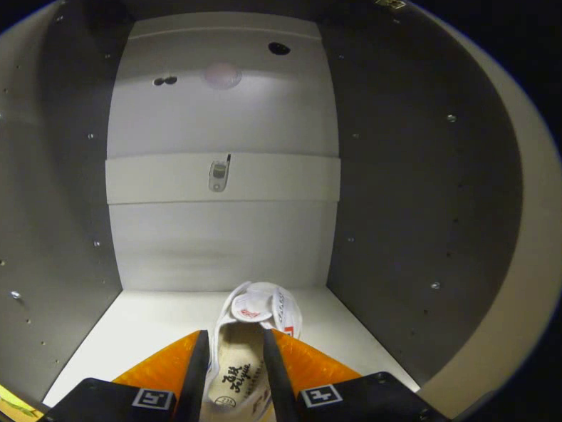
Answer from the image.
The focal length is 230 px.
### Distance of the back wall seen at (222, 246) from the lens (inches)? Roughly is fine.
Maybe 13 in.

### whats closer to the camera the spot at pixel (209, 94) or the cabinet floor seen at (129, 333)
Closer: the cabinet floor seen at (129, 333)

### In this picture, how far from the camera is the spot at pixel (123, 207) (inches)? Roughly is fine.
Around 11 in.

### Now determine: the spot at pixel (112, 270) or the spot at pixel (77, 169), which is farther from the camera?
the spot at pixel (112, 270)

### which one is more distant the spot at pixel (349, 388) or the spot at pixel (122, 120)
The spot at pixel (122, 120), I'd say.

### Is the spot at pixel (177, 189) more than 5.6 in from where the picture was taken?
Yes

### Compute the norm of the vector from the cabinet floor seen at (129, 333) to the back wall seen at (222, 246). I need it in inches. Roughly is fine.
~7 in

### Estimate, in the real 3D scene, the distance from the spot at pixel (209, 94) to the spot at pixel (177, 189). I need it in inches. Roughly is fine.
Close to 7 in.

